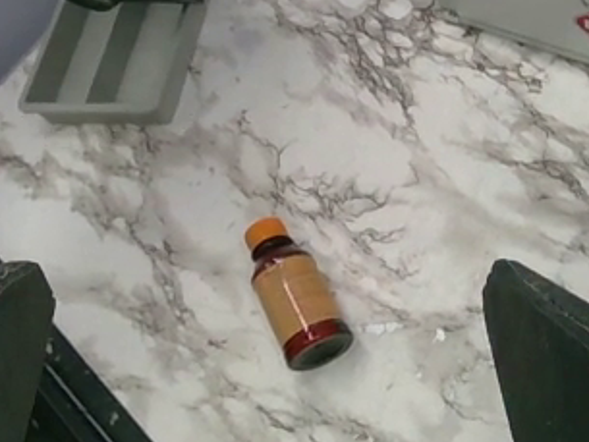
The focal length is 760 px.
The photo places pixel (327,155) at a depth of fifty-six centimetres.
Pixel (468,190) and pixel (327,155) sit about eleven centimetres from each other.
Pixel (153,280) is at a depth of fifty-seven centimetres.
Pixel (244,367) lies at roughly fifty-one centimetres from the camera.
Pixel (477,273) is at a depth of forty-eight centimetres.
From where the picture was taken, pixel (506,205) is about forty-nine centimetres away.
